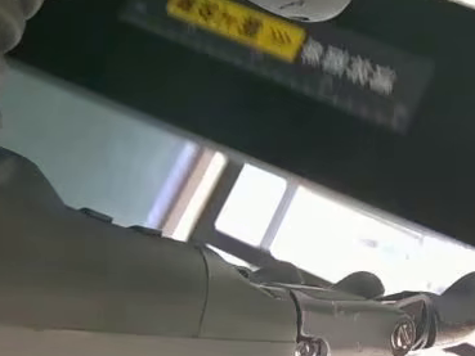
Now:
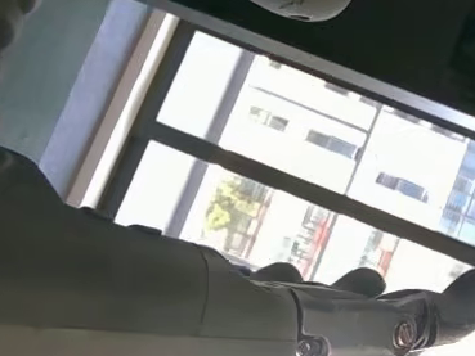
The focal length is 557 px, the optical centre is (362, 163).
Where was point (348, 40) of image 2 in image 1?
[455, 202]
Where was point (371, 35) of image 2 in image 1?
out of view
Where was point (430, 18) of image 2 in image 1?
out of view
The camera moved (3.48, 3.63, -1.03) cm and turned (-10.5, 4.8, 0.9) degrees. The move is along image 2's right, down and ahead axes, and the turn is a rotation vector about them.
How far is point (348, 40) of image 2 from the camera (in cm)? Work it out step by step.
In image 1: (455, 202)
Lens distortion: small
Corrected for the turn = (455, 202) rotated by (10.5, -4.8, -0.9) degrees = (408, 99)
Shift in x = 408 - 348 = 60 px
Pixels from centre = 408 - 362 = 46 px
Depth = (focal length * move right - pixels from centre * move ahead) / shift = (557 * 3.48 - 46 * (-1.03)) / 60 = (1938.36 - (-47.38)) / 60 = 1985.74 / 60 = 33.1 cm
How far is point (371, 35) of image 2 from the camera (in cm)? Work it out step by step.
In image 1: out of view, so can't triangulate
Estimated depth: about 32.9 cm
